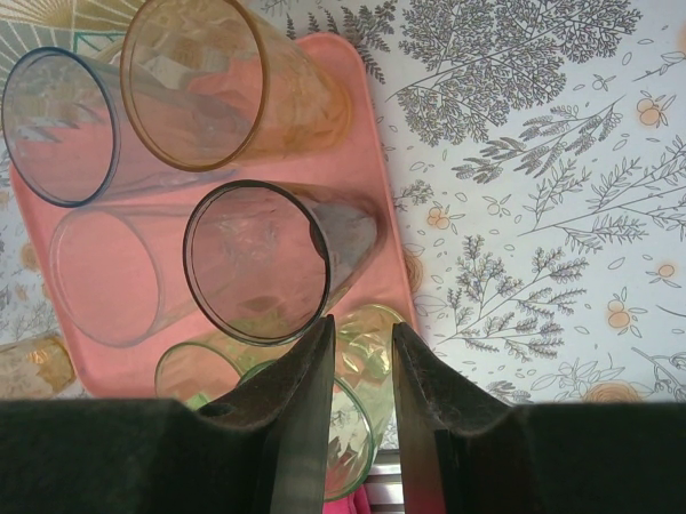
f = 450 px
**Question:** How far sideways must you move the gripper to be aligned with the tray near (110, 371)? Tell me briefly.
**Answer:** Estimate: 0.271m left.

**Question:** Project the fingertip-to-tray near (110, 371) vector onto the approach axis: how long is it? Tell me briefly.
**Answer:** 0.141m forward.

